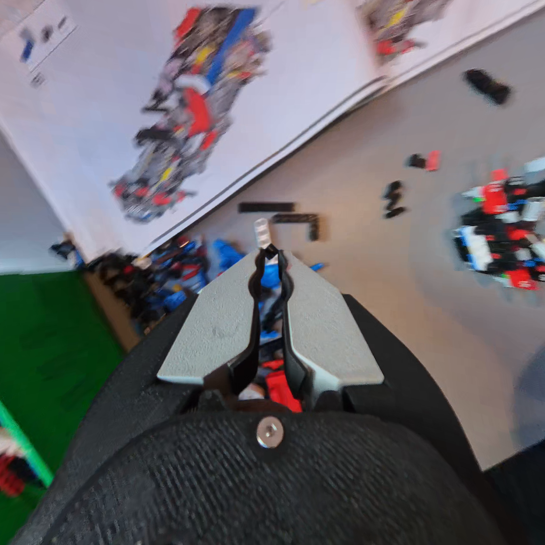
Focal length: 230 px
Operator: Depth comparison between the black L-beam near 301,221 and point 399,369: which is farther?
Robot: the black L-beam near 301,221
Operator: closer to camera: point 203,509 or point 372,51?
Robot: point 203,509
Operator: Which is nearer to us in this shot, point 253,136 or the white L-beam near 261,233?
Robot: point 253,136
